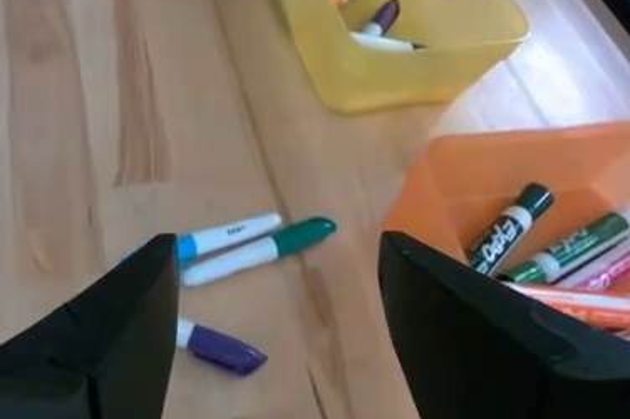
Suppose the picture is drawn on a screen starting at its bottom row. Which shows up first, the blue-capped marker seen at (x=213, y=238) or the purple-capped marker seen at (x=213, y=347)?
[A] the blue-capped marker
[B] the purple-capped marker
B
Taking image rows numbered from the top, is the row of the purple-capped marker seen at (x=213, y=347) minus the row of the blue-capped marker seen at (x=213, y=238) negative or positive?
[A] positive
[B] negative
A
